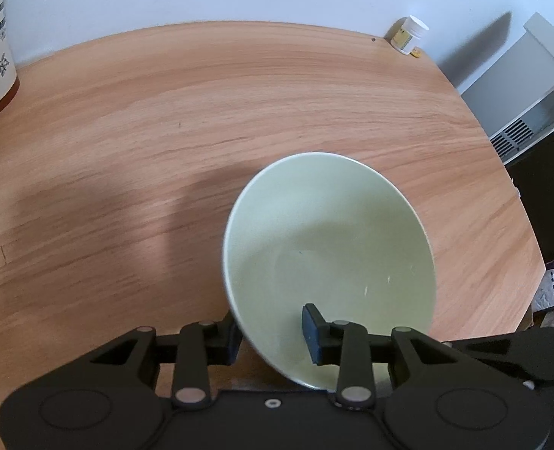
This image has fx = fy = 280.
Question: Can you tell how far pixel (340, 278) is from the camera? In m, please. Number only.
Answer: 0.157

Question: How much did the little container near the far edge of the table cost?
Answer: Can't tell from the photo.

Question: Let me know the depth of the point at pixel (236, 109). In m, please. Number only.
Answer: 0.204

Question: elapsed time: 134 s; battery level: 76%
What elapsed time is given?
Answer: 134 s

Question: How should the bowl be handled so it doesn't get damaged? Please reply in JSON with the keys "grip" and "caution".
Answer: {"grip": "hold it gently but firmly by the rim", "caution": "avoid squeezing hard or dropping it, as it may chip or break"}

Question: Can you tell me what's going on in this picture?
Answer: A black gripper is at a pale, empty bowl tilted over a wood-grain tabletop, with a small white-capped container near the far edge.

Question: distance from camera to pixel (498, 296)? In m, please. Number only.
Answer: 0.231

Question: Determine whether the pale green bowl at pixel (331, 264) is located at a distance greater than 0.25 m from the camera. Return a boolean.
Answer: false

